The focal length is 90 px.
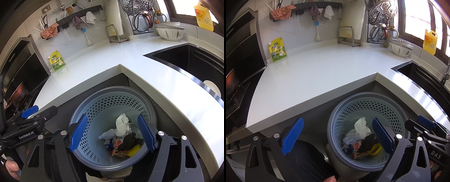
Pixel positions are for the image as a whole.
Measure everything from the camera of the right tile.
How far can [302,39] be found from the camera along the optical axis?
54.9 centimetres

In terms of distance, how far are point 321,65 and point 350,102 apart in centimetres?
19.2

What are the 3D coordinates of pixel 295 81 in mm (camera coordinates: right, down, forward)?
(-145, -39, 261)

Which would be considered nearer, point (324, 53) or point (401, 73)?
point (401, 73)

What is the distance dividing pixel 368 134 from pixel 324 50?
1.878 ft

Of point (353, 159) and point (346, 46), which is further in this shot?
point (346, 46)

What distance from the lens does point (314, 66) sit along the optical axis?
13.27 inches

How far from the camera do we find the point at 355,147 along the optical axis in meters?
0.36

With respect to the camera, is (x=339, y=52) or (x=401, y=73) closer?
(x=401, y=73)

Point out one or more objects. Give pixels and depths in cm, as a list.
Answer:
- counter [312,78]: 26.9 cm

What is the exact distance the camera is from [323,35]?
609mm

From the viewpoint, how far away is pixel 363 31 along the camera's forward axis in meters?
0.52

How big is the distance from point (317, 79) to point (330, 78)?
0.04m

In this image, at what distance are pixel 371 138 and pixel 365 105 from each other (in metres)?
0.17

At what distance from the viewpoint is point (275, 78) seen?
0.30 m

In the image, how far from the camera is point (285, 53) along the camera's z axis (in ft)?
1.70

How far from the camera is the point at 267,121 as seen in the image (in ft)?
0.53

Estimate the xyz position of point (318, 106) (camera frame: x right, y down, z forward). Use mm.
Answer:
(-58, 38, 247)
